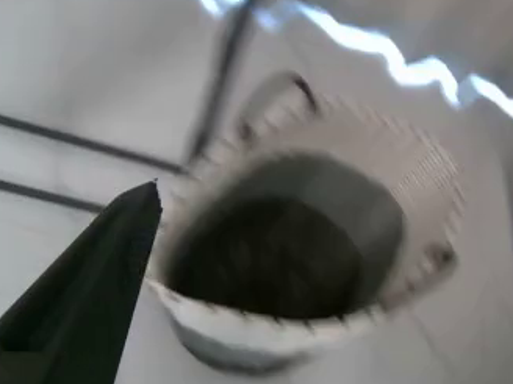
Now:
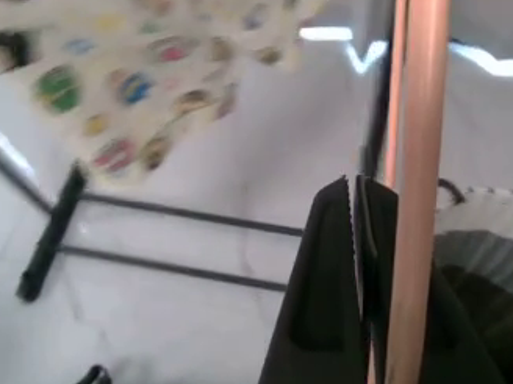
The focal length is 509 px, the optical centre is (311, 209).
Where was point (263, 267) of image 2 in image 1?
[81, 186]
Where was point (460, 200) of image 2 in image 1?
[313, 107]
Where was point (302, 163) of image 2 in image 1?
[138, 85]
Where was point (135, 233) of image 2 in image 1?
out of view
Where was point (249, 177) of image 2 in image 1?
[73, 88]
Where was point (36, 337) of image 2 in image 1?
out of view
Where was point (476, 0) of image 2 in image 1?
out of view
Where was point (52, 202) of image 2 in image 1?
out of view
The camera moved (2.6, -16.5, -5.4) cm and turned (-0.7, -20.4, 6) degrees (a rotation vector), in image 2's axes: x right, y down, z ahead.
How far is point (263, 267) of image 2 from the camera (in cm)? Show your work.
In image 1: (81, 186)
Lens distortion: small
With the camera's turn undone = (81, 186) rotated by (0.7, 20.4, -6) degrees = (274, 195)
Shift in y = 195 - 267 = -72 px
Pixels from centre = 195 - 209 = -14 px
Depth = (focal length * move down - pixels from centre * move ahead) / shift = (509 * (-16.5) - (-14) * (-5.4)) / (-72) = (-8398.5 - 75.6) / (-72) = -8474.1 / (-72) = 117.7 cm
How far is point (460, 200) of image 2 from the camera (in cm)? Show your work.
In image 1: (313, 107)
Lens distortion: small
With the camera's turn undone = (313, 107) rotated by (0.7, 20.4, -6) degrees = (490, 84)
Shift in y = 84 - 200 = -116 px
Pixels from centre = 84 - 209 = -125 px
Depth = (focal length * move down - pixels from centre * move ahead) / shift = (509 * (-16.5) - (-125) * (-5.4)) / (-116) = (-8398.5 - 675) / (-116) = -9073.5 / (-116) = 78.2 cm
